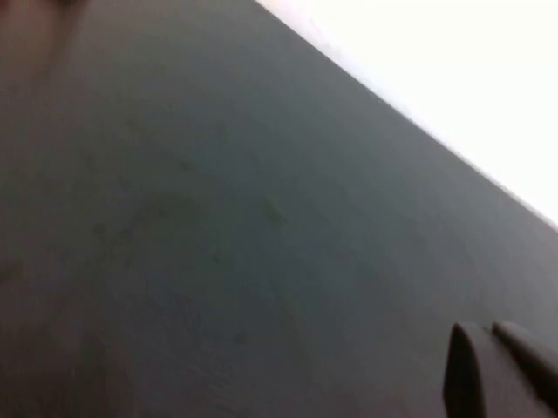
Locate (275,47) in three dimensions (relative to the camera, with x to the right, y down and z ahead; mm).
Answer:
(3, -137, 429)

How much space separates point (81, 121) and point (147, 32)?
0.11 m

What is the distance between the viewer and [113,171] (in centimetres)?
24.0

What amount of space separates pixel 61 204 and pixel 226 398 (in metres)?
0.10

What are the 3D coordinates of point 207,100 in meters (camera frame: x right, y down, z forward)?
(-0.040, -0.070, 0.322)

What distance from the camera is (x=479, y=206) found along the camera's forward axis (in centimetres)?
47.6

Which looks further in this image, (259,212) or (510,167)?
(510,167)

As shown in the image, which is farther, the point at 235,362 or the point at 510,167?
the point at 510,167

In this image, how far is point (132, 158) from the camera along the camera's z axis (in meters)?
0.25

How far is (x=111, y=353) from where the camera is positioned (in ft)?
0.61

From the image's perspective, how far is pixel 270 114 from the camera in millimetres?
358

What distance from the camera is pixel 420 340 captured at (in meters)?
0.30

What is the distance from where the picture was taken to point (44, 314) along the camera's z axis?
0.18 m

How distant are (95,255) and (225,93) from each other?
0.549 feet

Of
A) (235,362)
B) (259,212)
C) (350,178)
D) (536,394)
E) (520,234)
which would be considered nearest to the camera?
(536,394)

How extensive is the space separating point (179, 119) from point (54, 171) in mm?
89

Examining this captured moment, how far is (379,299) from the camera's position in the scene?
0.976ft

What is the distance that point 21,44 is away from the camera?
0.26 m

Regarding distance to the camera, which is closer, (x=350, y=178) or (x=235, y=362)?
(x=235, y=362)

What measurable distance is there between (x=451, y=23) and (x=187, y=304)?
0.40m

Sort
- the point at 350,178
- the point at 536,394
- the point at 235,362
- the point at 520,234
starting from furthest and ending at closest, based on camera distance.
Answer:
the point at 520,234, the point at 350,178, the point at 235,362, the point at 536,394

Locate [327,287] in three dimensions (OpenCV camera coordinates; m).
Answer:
(0.030, 0.039, 0.277)

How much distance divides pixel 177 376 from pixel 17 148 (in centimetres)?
11.3
